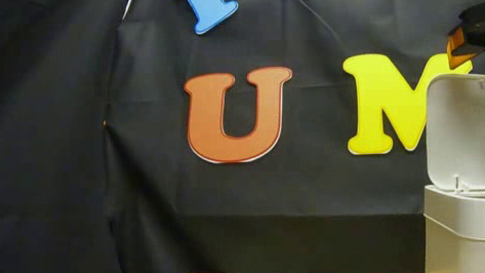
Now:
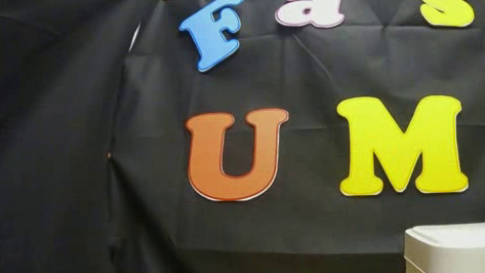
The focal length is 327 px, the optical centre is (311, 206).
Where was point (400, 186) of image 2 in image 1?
[411, 144]
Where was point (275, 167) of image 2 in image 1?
[279, 126]
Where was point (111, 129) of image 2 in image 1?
[106, 97]
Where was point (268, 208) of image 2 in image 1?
[272, 169]
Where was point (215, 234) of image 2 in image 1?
[218, 199]
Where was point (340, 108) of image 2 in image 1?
[346, 65]
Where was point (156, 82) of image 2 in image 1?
[152, 47]
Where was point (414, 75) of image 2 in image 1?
[423, 34]
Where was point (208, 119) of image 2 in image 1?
[207, 80]
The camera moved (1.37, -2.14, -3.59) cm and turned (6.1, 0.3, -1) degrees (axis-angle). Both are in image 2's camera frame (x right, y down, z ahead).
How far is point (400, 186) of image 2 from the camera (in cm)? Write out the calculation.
In image 1: (411, 144)
Lens distortion: too large to triangulate
Depth by eye ≈ 79.5 cm
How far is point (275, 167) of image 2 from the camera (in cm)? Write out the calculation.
In image 1: (279, 126)
Lens distortion: too large to triangulate
Depth by eye ≈ 83.3 cm
